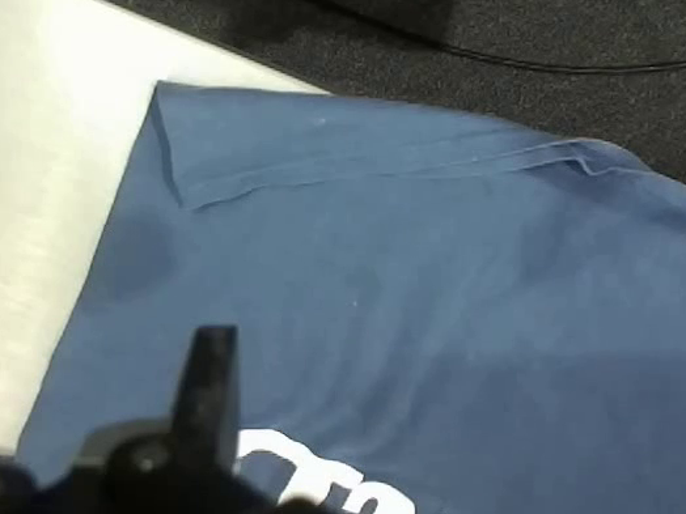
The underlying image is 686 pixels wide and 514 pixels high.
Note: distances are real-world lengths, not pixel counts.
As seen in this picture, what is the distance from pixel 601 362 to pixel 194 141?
0.30m

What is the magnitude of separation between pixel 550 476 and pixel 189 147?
1.091 ft

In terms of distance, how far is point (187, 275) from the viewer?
641 millimetres

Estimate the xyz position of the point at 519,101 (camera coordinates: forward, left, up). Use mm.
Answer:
(1400, -255, 227)

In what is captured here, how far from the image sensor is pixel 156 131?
612 millimetres

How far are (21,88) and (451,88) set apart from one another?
0.88 m

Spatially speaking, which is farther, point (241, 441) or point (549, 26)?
point (549, 26)

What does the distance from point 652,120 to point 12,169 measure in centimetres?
101.9

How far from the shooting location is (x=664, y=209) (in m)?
0.63

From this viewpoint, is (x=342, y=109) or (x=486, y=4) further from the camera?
(x=486, y=4)

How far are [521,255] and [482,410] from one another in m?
0.11

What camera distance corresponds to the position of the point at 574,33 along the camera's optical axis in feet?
4.49

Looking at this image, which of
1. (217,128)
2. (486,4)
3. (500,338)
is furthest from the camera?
(486,4)

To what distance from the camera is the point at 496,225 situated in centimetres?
62.3

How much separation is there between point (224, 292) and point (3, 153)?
173mm

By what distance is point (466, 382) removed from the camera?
0.65 meters

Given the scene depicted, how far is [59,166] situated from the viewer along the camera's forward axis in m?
0.63

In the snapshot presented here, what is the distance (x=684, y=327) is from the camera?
63.8 centimetres

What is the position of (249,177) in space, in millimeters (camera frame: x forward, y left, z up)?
(604, 59, 51)

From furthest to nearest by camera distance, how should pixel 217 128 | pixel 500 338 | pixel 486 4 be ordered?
1. pixel 486 4
2. pixel 500 338
3. pixel 217 128

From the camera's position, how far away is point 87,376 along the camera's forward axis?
668 mm

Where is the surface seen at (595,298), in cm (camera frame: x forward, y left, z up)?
(63.6, -16.4, -2.7)

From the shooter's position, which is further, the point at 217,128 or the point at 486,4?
the point at 486,4
